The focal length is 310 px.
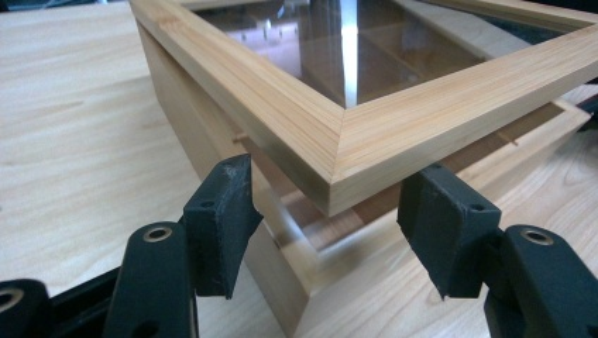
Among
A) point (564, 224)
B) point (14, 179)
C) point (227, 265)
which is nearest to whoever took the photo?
point (227, 265)

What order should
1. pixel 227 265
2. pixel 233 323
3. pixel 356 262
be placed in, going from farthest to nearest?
pixel 233 323
pixel 356 262
pixel 227 265

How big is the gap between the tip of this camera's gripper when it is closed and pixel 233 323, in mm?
101

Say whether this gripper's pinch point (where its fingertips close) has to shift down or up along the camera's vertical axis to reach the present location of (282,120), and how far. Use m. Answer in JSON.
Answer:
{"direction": "up", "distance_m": 0.020}

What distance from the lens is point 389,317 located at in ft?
0.564

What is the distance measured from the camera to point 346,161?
75 mm

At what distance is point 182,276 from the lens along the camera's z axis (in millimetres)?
55

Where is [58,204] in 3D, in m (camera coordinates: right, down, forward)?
(-0.154, 0.024, 0.196)

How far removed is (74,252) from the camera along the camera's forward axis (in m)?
0.177

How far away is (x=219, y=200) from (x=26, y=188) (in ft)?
0.677

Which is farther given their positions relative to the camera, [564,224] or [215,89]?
[564,224]

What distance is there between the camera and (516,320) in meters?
0.061

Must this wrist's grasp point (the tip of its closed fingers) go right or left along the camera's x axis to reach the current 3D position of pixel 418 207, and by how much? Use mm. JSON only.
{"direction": "right", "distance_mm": 24}

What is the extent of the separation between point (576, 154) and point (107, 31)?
49.8 cm

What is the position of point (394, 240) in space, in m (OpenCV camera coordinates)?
(0.034, 0.025, 0.108)

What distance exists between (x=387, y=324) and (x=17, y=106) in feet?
1.056

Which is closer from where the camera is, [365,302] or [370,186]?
[370,186]

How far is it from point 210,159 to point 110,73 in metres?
0.201

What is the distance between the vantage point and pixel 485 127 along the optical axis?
0.099m

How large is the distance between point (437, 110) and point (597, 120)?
0.246m

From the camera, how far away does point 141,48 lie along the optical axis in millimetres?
323

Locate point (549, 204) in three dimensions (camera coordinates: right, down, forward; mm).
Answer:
(201, 29, 241)

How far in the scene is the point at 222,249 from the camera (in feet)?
0.237

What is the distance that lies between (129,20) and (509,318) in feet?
1.428

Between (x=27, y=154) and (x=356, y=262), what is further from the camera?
(x=27, y=154)

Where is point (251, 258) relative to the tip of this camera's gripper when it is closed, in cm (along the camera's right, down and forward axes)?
(-3.5, 4.1, 4.8)

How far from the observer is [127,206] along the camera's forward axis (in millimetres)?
200
